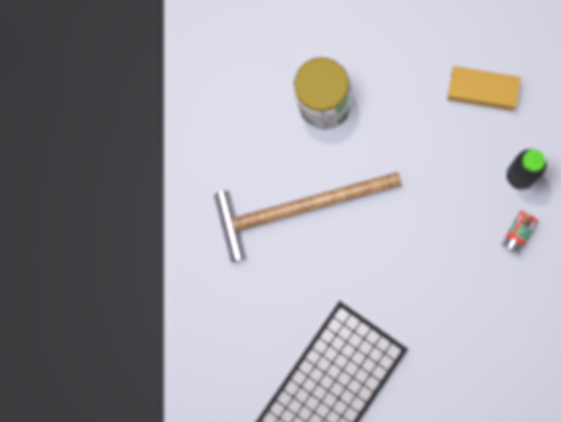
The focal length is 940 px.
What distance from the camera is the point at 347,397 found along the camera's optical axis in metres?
1.426

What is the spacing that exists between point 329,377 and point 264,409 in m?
0.110

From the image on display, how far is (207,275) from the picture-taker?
1.490 m

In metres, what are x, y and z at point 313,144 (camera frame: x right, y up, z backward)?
(0.054, 0.105, -1.501)

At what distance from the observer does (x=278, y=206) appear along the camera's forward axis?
1471 millimetres

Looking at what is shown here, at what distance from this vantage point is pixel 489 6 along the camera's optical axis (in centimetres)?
150.2

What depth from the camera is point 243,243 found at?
4.844 ft

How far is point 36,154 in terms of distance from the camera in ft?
8.215

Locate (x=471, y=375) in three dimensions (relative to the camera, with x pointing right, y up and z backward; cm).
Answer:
(29.1, -25.1, -142.8)

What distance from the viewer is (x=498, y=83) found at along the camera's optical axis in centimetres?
145.0

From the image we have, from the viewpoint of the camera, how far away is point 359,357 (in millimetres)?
1432

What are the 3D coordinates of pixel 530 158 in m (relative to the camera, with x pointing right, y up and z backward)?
(0.358, 0.075, -1.333)

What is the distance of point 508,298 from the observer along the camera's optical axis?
1.437m
